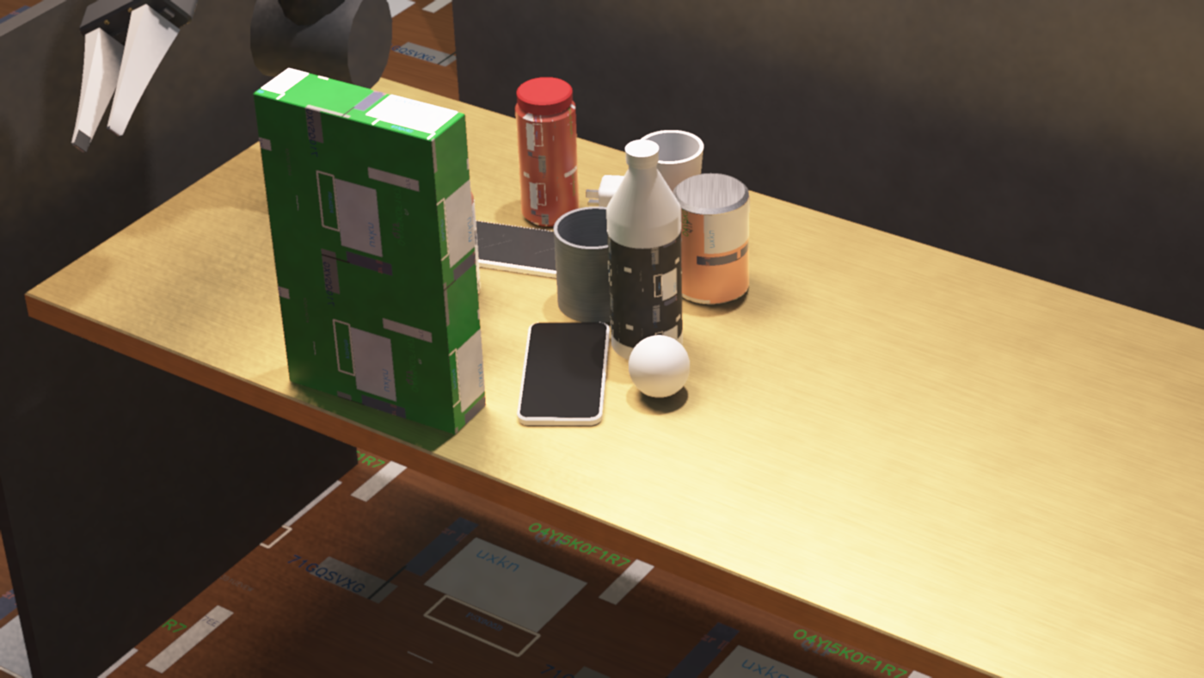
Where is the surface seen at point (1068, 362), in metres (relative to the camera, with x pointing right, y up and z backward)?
(0.437, -0.022, -2.310)

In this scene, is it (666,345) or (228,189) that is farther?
(228,189)

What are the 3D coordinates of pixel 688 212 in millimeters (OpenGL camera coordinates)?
(82, 121, -2355)

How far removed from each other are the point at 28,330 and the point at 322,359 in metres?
0.481

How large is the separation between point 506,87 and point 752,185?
13.73 inches

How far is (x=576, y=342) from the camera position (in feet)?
7.707

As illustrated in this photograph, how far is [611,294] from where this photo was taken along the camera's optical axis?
91.27 inches

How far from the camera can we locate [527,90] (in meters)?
2.480

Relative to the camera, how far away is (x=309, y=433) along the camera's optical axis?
10.197ft

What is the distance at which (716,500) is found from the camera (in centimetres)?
215.4

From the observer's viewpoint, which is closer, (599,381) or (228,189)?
(599,381)

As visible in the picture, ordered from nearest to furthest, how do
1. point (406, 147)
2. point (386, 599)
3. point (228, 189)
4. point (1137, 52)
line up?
point (406, 147) → point (1137, 52) → point (228, 189) → point (386, 599)

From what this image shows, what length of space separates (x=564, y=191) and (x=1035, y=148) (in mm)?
498

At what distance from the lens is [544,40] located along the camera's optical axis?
114.37 inches

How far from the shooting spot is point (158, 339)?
2.392m

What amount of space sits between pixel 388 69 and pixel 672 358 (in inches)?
78.11

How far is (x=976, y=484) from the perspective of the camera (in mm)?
2161
